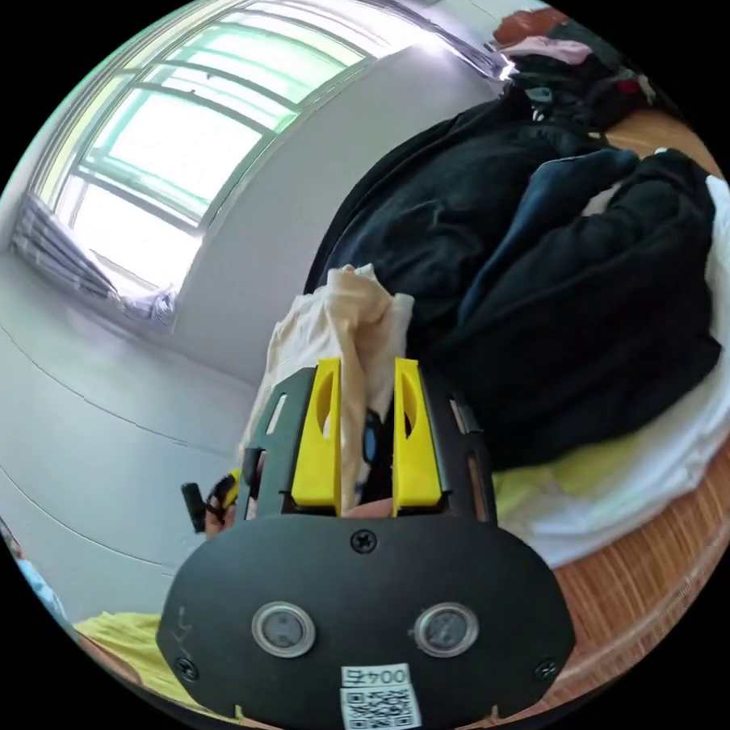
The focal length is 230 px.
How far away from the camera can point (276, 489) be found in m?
0.060

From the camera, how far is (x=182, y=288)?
3.502 feet

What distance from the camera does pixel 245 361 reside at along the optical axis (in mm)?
1450

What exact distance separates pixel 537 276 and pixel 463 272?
0.292 ft

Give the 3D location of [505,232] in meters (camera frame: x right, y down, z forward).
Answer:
(0.164, -0.156, 0.208)

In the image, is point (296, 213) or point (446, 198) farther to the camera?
point (296, 213)

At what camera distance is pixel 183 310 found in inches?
44.47

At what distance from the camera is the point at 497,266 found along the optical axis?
0.642 feet

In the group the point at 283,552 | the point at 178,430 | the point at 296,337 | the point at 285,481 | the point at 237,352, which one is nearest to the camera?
the point at 283,552

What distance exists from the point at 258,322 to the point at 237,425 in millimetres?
647

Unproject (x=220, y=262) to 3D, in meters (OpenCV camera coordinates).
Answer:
(-0.839, -0.591, 1.078)

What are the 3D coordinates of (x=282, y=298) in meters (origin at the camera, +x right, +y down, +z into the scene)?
(-0.510, -0.410, 1.308)

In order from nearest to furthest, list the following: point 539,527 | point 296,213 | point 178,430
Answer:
1. point 539,527
2. point 178,430
3. point 296,213

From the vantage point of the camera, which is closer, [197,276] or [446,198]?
[446,198]

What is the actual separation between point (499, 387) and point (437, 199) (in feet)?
0.926

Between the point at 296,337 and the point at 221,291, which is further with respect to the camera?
the point at 221,291

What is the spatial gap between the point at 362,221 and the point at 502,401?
0.381 meters

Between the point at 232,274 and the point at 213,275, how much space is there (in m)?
0.123

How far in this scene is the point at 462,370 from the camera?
221mm

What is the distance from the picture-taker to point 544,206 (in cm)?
15.6

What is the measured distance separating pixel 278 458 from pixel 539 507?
277 millimetres

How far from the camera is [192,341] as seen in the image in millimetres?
1246

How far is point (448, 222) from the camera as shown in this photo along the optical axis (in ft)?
0.846
